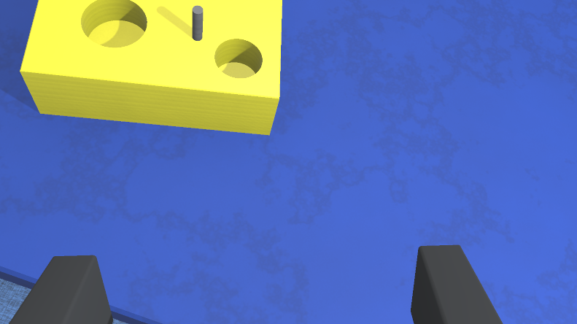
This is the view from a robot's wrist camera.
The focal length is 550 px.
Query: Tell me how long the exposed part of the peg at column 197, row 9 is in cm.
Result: 2 cm.
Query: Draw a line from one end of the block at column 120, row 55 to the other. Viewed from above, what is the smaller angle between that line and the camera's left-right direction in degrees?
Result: 1 degree.
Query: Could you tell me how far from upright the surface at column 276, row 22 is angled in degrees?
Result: 90 degrees.
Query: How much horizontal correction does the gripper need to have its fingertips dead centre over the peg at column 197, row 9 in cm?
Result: 16 cm.
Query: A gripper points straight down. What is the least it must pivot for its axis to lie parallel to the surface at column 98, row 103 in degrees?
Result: 0 degrees.
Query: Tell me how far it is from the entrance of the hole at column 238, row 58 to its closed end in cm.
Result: 2 cm.
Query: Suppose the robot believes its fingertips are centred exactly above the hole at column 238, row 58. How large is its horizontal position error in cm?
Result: 15 cm.
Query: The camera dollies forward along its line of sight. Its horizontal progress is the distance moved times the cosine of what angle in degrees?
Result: 63 degrees.
